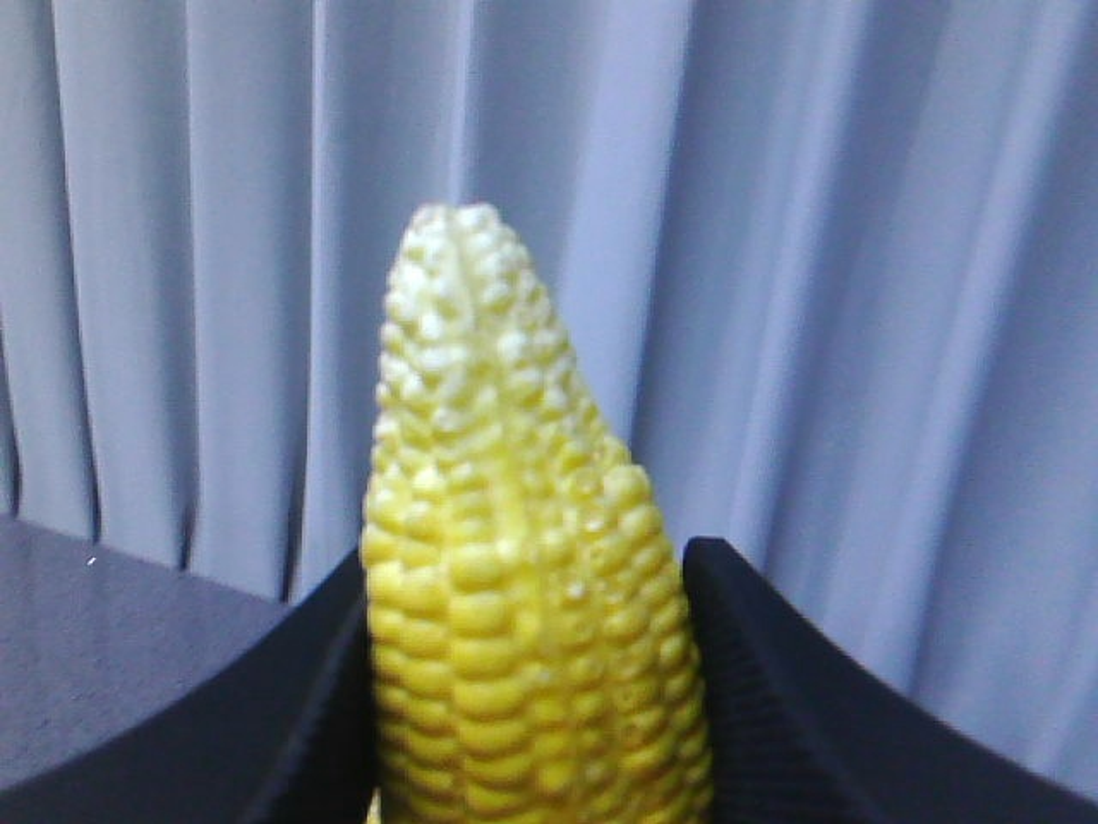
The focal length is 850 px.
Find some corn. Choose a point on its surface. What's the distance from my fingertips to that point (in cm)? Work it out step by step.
Where the fingertips would meet: at (549, 599), depth ~ 12.0 cm
Corn: at (539, 682), depth ~ 7.9 cm
Ahead = object depth - fingertip depth = 7.9 - 12.0 = -4.1 cm
Right of the fingertips ~ -0.1 cm
Down from the fingertips ~ -0.3 cm
Distance = sqrt(ahead**2 + right**2 + down**2) = sqrt((-4.1)**2 + (-0.1)**2 + (-0.3)**2) = 4.1 cm
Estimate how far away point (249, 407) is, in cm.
82.6
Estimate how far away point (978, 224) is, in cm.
56.6
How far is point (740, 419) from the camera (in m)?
0.657
